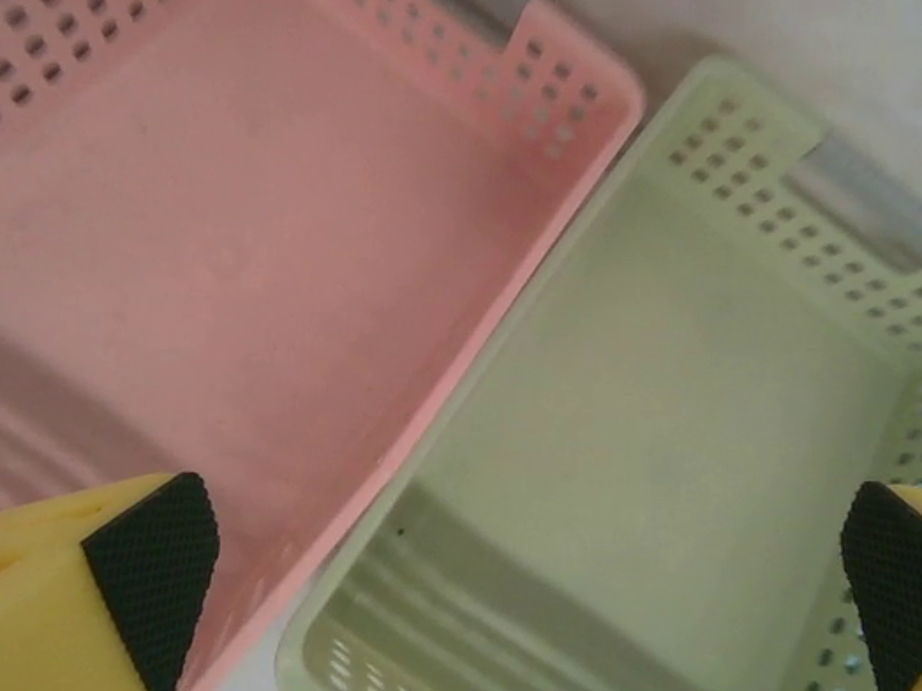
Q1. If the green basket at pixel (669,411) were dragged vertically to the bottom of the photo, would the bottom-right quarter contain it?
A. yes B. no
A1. A.

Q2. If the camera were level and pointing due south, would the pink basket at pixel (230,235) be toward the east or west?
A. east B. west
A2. A.

